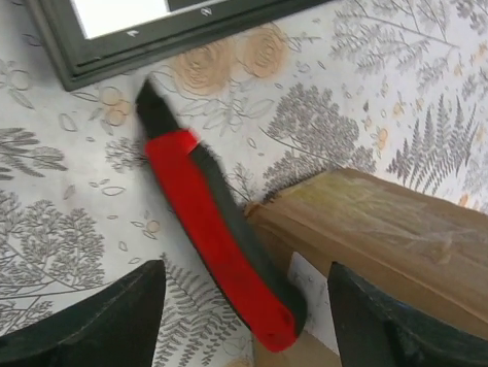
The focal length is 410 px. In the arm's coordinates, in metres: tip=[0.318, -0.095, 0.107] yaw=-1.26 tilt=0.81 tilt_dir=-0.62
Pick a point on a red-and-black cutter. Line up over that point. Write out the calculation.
Red-and-black cutter: pixel (217, 239)
Where the gripper would land: (139, 202)
Error right in the image ≈ 0.021 m
Error up in the image ≈ -0.013 m
Image right, in the arm's axes = (cos(yaw), sin(yaw)) = (cos(-1.26), sin(-1.26)) = (0.306, -0.952)
Image up, in the arm's axes = (-sin(yaw), cos(yaw)) = (0.952, 0.306)
Move = error right × image right + error up × image up = 0.021 × (0.306, -0.952) + (-0.013) × (0.952, 0.306) = (-0.006, -0.024) m
Goal = tip + move = (0.318, -0.095) + (-0.006, -0.024) = (0.312, -0.119) m
Distance to move = √((-0.006)² + (-0.024)²) = 0.025 m
Lined up already (within 0.02 m)? 0.025 ≥ 0.02, so no
